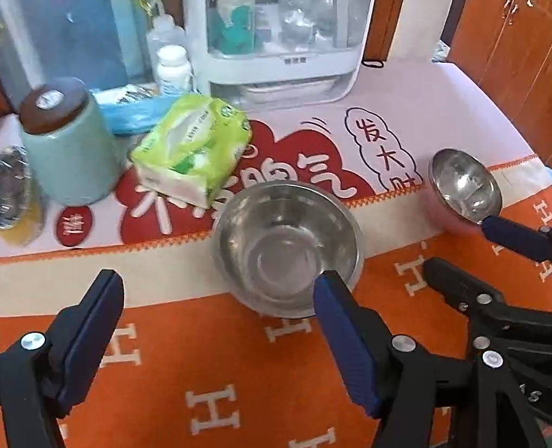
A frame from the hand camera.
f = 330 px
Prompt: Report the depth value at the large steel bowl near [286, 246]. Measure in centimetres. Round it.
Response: 37 centimetres.

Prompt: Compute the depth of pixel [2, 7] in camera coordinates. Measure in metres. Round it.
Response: 0.25 metres.

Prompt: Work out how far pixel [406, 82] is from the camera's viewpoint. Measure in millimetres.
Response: 596 millimetres.

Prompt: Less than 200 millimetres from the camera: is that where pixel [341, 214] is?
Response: No.

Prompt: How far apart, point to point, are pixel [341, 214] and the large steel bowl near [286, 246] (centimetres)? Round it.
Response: 7 centimetres.

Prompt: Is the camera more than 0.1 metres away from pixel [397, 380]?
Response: No.

